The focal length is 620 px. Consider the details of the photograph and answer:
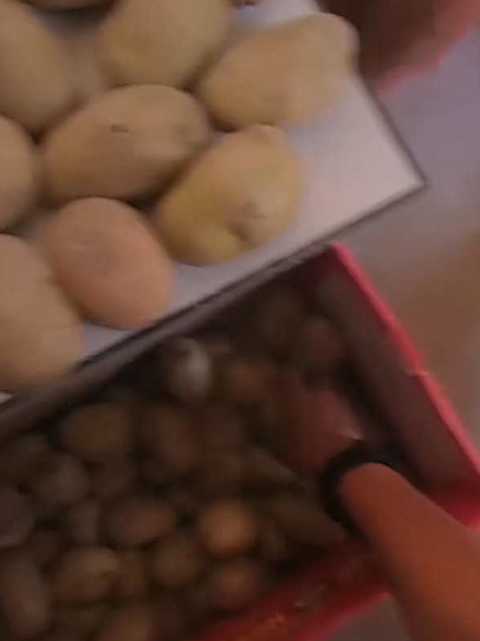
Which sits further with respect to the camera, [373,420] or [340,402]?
[373,420]

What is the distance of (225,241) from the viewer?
0.978 ft

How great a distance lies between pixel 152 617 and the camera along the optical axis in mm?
532

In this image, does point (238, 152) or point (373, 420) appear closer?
point (238, 152)

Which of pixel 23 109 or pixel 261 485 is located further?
pixel 261 485

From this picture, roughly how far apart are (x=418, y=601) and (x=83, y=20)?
13.73 inches

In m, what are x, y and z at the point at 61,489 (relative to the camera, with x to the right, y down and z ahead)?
(-0.164, 0.155, 0.560)

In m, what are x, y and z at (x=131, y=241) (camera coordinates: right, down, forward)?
(-0.051, -0.037, 0.295)

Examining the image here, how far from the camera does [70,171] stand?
0.983ft

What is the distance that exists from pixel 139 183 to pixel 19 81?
3.10 inches

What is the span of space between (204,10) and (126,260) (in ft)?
0.445

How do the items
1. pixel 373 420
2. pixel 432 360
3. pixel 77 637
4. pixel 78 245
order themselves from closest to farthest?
1. pixel 78 245
2. pixel 77 637
3. pixel 373 420
4. pixel 432 360

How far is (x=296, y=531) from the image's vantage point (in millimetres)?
559

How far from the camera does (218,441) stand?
56.3 centimetres

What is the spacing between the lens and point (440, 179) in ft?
2.479

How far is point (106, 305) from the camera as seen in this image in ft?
0.946

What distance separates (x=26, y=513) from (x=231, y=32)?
444 millimetres

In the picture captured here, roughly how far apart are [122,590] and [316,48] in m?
0.461

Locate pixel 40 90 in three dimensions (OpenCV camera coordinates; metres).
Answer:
(-0.100, -0.114, 0.316)

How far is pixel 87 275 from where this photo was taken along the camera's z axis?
0.934 ft

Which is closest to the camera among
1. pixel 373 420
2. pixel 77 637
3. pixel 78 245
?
pixel 78 245

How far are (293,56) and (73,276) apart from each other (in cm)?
15.1

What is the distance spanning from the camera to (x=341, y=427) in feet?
1.621
